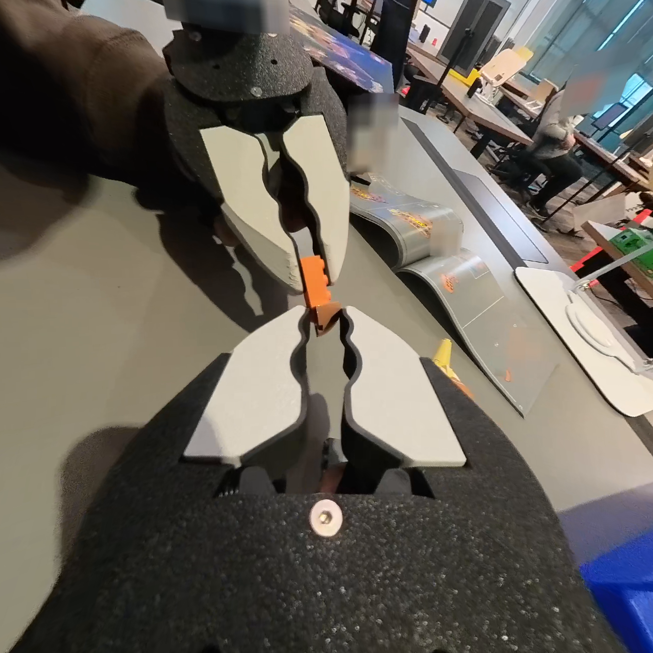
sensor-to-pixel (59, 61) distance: 16.4 centimetres
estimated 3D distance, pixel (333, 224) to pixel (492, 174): 458.0 centimetres
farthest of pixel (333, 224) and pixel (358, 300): pixel (358, 300)
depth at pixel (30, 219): 18.2 centimetres
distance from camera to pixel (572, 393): 30.0 centimetres
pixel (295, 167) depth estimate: 14.3 centimetres
